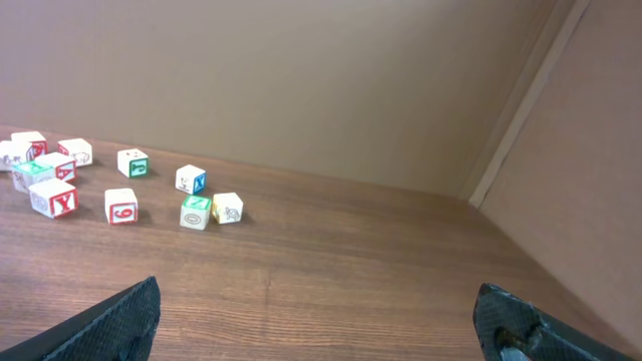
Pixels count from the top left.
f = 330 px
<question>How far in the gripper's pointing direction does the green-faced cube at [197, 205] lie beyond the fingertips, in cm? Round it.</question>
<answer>28 cm more.</answer>
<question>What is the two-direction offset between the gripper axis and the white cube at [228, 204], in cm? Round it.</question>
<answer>It's 12 cm left and 14 cm down.</answer>
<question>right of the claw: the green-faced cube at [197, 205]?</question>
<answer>No</answer>
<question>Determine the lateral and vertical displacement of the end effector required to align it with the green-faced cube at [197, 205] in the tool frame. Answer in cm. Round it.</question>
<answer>Go 15 cm left and 13 cm down.</answer>
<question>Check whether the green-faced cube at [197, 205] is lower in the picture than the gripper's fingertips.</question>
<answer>No.</answer>
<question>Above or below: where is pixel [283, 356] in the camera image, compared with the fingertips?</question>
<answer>In the camera image, pixel [283, 356] is below the fingertips.</answer>
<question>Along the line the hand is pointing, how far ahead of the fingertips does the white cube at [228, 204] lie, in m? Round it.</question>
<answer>Roughly 0.30 m ahead of the tips.</answer>
